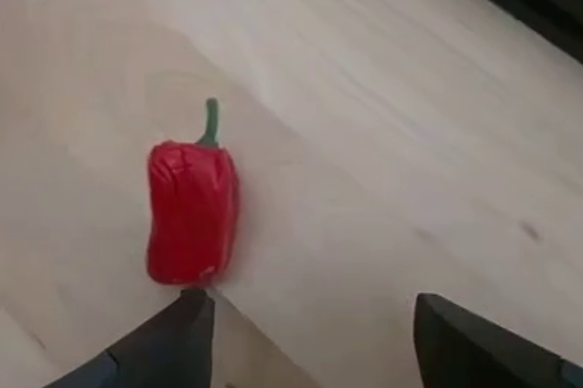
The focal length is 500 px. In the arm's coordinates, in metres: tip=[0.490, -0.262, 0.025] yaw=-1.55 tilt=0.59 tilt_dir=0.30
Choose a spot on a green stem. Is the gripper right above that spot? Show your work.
Green stem: at (212, 109)
Where the gripper would land: (330, 313)
Offset right in the image ≈ -0.033 m
Offset up in the image ≈ 0.059 m
Image right, in the arm's axes = (cos(yaw), sin(yaw)) = (cos(-1.55), sin(-1.55)) = (0.021, -1.000)
Image up, in the arm's axes = (-sin(yaw), cos(yaw)) = (1.000, 0.021)
Move = offset right * image right + offset up * image up = -0.033 * (0.021, -1.000) + 0.059 * (1.000, 0.021) = (0.058, 0.034) m
New position = tip + move = (0.490, -0.262) + (0.058, 0.034) = (0.548, -0.228) m
Distance to move = sqrt(0.058^2 + 0.034^2) = 0.067 m
Lined up (within 0.02 m)? 0.067 >= 0.02, so no
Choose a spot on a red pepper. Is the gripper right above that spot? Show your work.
Red pepper: at (191, 167)
Where the gripper would land: (330, 313)
Offset right in the image ≈ -0.030 m
Offset up in the image ≈ 0.034 m
Image right, in the arm's axes = (cos(yaw), sin(yaw)) = (cos(-1.55), sin(-1.55)) = (0.021, -1.000)
Image up, in the arm's axes = (-sin(yaw), cos(yaw)) = (1.000, 0.021)
Move = offset right * image right + offset up * image up = -0.030 * (0.021, -1.000) + 0.034 * (1.000, 0.021) = (0.033, 0.031) m
New position = tip + move = (0.490, -0.262) + (0.033, 0.031) = (0.523, -0.231) m
Distance to move = sqrt(0.033^2 + 0.031^2) = 0.045 m
Lined up (within 0.02 m)? 0.045 >= 0.02, so no
